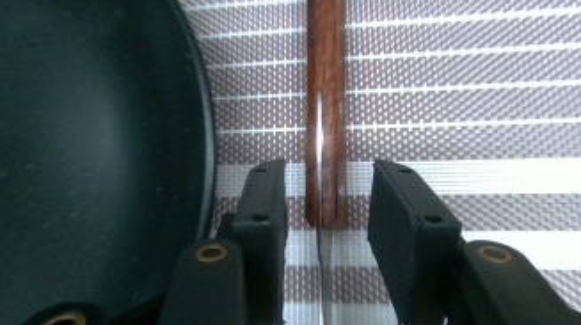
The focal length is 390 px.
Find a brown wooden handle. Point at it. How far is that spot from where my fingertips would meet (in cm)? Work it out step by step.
Where the fingertips would meet: pixel (321, 198), depth: about 11.2 cm
Brown wooden handle: pixel (324, 54), depth: about 13.0 cm
Forward = object depth - fingertip depth = 13.0 - 11.2 = 1.8 cm
Right of the fingertips: about 0.2 cm
Down from the fingertips: about -4.7 cm
Total distance = sqrt(forward^2 + right^2 + down^2) = sqrt(1.8^2 + 0.2^2 + (-4.7)^2) = 5.0 cm
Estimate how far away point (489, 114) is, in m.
0.12
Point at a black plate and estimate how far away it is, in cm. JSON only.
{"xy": [48, 141], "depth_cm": 13.6}
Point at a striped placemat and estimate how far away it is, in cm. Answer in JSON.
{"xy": [491, 79], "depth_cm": 12.6}
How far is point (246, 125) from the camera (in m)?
0.14
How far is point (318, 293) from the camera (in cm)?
12.2
